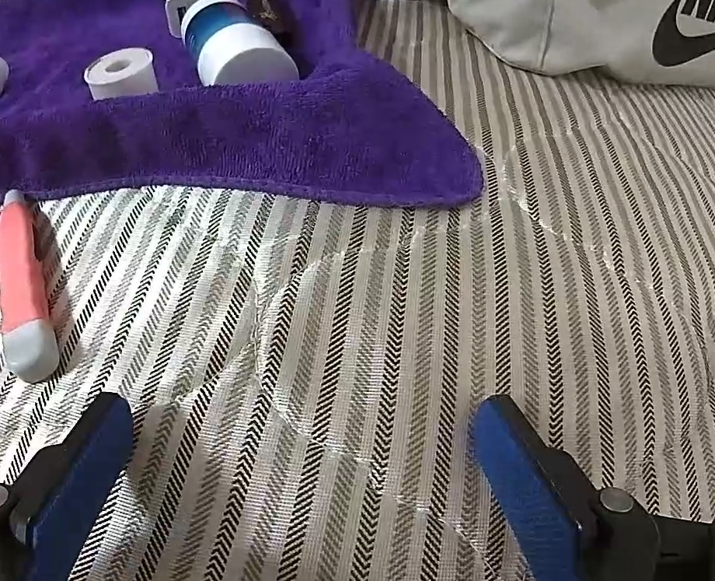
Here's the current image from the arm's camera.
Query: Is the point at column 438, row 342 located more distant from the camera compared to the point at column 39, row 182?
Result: no
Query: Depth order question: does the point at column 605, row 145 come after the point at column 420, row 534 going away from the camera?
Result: yes
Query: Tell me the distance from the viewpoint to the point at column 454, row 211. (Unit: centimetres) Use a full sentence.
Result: Seen from the camera, the point at column 454, row 211 lies at a depth of 16.4 cm.
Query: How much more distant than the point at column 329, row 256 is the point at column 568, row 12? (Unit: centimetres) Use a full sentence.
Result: Behind the point at column 329, row 256, at a greater camera distance, sits the point at column 568, row 12, by 4.2 cm.
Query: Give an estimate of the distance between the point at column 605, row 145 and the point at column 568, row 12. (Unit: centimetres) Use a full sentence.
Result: distance from the point at column 605, row 145 to the point at column 568, row 12 is roughly 6.9 cm
